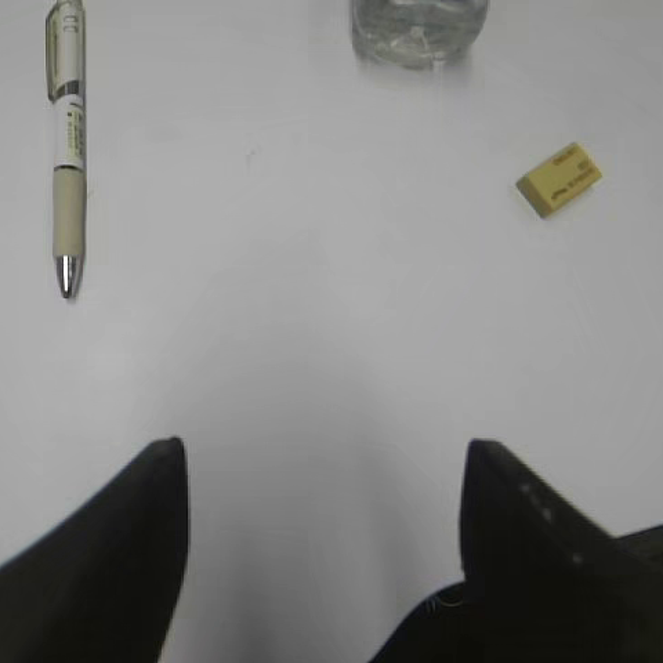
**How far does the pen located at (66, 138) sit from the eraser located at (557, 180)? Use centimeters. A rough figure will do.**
About 22cm

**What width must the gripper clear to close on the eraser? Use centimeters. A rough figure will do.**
About 2cm

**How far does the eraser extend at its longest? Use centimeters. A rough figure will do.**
About 4cm

